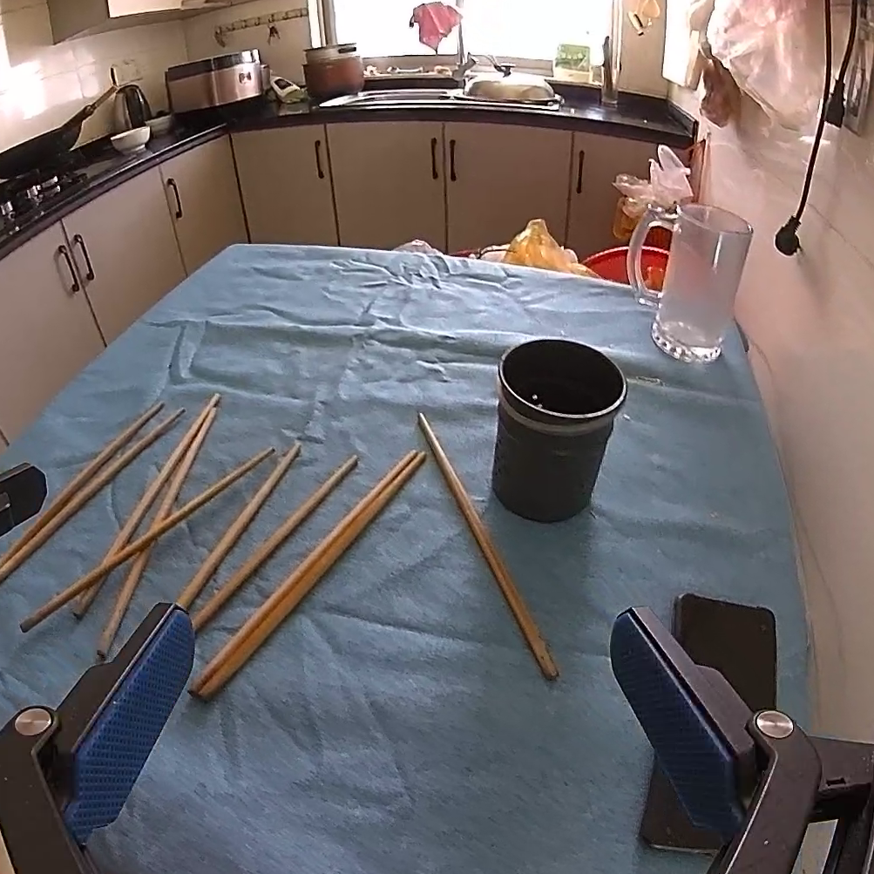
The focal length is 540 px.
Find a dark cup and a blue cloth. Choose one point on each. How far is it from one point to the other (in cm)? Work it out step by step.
Dark cup: pixel (559, 392), depth ≈ 35.4 cm
Blue cloth: pixel (390, 805), depth ≈ 23.3 cm
Difference across the image ≈ 25.0 cm
Depth difference = 35.4 - 23.3 = 12.1 cm
Straight-line distance = √(difference across the image² + depth difference²) = √(25.0² + 12.1²) = 27.8 cm
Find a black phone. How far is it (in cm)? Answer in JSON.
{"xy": [724, 636], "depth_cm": 27.7}
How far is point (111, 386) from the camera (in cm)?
49.8
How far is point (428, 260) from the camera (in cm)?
65.1
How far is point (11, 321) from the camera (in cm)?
92.4
